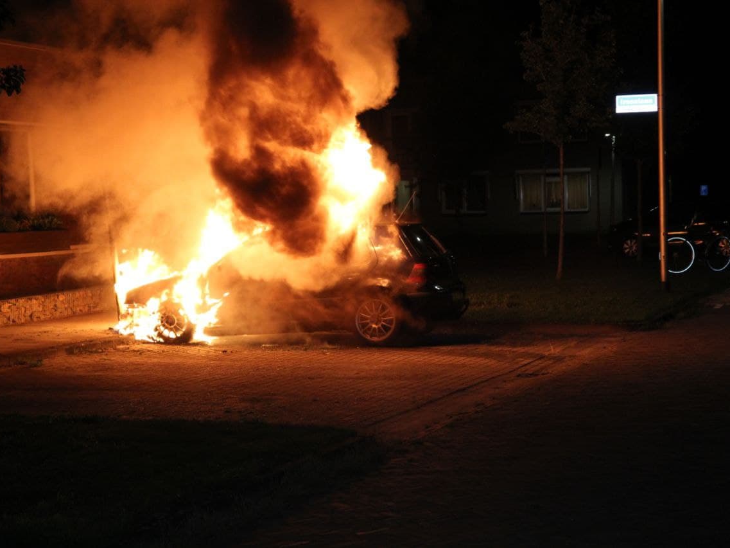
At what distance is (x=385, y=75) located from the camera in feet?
48.2

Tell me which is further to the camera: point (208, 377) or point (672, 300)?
point (672, 300)

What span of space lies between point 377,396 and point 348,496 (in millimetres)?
3516

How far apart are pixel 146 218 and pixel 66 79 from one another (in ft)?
10.4

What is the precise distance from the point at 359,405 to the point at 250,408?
1.02 meters

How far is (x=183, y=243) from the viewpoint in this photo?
14817 millimetres

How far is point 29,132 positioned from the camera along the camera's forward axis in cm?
1847

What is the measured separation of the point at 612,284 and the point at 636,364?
1015 cm

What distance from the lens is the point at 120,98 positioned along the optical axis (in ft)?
53.1

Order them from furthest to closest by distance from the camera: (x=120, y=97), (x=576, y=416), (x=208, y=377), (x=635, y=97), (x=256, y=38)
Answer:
1. (x=635, y=97)
2. (x=120, y=97)
3. (x=256, y=38)
4. (x=208, y=377)
5. (x=576, y=416)

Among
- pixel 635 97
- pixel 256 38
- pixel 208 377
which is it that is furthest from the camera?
pixel 635 97

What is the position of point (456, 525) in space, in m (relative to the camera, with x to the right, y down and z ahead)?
(0.53, 1.45, 5.90)

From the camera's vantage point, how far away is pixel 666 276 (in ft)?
64.9

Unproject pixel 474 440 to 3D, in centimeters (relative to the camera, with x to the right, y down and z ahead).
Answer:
(87, 132, 815)

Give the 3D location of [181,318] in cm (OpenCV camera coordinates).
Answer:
(-251, 60, 1402)

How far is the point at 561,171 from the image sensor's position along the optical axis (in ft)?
73.7

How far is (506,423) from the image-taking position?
28.8 ft

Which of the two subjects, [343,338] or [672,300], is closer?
[343,338]

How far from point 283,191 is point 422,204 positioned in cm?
3557

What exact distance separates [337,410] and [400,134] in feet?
128

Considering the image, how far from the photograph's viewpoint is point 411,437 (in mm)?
8379

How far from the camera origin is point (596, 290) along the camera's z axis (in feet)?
66.6

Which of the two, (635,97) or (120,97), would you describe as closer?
(120,97)
